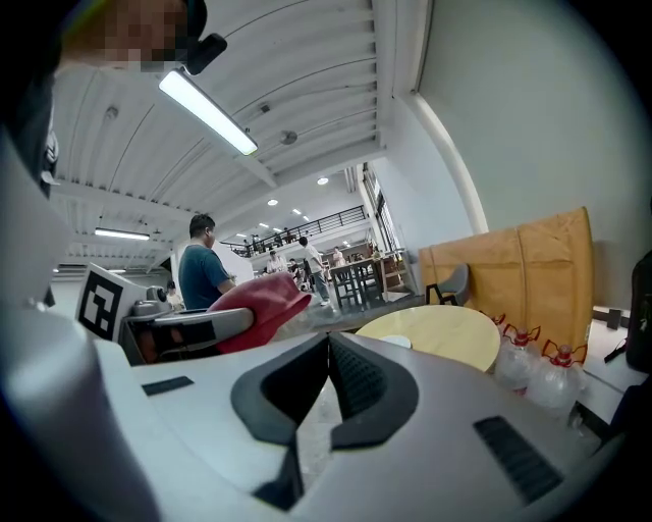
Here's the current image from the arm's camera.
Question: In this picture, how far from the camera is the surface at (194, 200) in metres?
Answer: around 2.27 m

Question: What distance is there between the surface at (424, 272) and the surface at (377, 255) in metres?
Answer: around 0.79 m

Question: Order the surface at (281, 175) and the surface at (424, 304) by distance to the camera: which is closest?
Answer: the surface at (424, 304)

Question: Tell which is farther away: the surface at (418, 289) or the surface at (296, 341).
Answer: the surface at (418, 289)

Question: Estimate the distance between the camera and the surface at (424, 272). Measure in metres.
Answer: around 2.00 m

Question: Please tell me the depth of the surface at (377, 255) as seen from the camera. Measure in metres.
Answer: around 2.48 m

